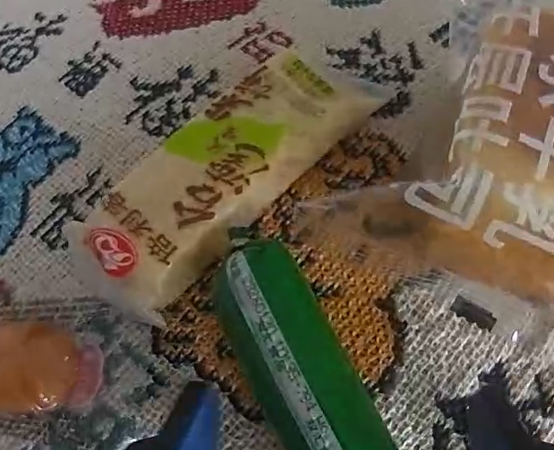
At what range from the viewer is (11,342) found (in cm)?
11.9

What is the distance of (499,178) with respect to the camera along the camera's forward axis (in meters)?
0.096

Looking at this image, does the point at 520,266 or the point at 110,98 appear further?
the point at 110,98

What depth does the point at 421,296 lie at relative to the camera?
0.438 feet

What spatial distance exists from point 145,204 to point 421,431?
8.9 centimetres

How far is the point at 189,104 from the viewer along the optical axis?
0.547ft

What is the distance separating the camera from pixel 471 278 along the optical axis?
0.379 feet

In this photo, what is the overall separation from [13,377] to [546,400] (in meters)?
0.137

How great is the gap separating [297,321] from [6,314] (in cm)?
9.0

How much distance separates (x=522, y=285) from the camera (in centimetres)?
11.0

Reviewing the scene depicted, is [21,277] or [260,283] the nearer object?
[260,283]

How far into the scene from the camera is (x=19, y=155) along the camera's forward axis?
164 millimetres

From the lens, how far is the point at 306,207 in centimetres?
14.7

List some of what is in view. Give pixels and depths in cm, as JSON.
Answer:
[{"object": "green stick pack", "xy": [322, 410], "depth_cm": 10.1}, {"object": "yellow-green packet", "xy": [228, 181], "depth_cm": 13.3}]

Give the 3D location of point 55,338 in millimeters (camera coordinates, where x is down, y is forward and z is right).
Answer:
(28, 124, -57)

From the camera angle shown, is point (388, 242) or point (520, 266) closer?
point (520, 266)

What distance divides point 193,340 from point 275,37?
10.9cm

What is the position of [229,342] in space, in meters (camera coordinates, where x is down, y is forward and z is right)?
(0.027, 0.120, -0.011)
